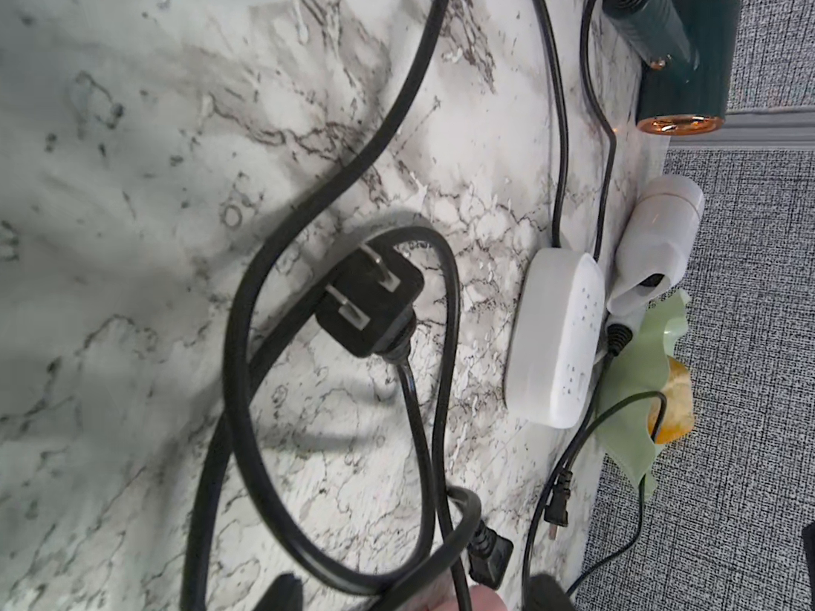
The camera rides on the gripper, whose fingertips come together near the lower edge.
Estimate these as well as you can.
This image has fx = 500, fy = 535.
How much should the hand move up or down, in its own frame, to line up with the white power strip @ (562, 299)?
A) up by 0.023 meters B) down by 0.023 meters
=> B
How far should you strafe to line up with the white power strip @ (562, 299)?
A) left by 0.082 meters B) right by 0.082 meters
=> B
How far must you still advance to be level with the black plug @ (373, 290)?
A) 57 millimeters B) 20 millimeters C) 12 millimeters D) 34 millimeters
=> A
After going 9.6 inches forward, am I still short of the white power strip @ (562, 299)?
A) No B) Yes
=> A
